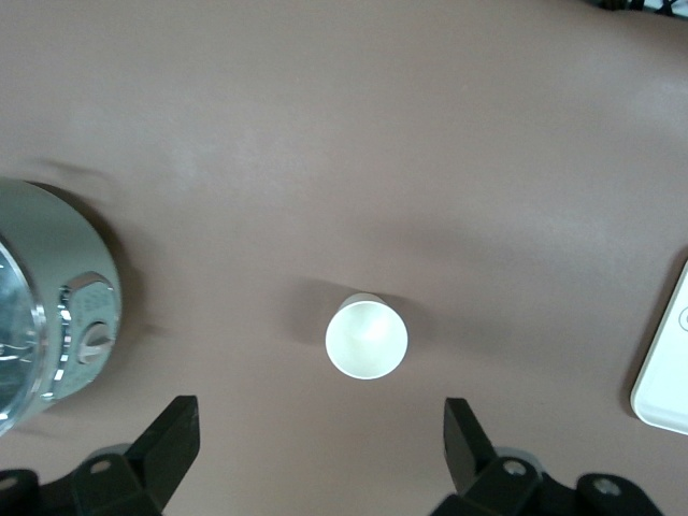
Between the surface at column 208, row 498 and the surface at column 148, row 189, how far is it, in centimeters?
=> 37.7 cm.
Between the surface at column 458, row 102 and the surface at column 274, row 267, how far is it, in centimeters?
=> 26.6 cm.
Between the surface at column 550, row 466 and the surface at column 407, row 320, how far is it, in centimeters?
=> 25.8 cm.
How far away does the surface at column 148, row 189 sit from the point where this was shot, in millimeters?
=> 452 mm.
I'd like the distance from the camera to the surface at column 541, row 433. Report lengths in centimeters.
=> 49.9 cm.
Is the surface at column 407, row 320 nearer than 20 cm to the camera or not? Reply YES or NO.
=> NO.
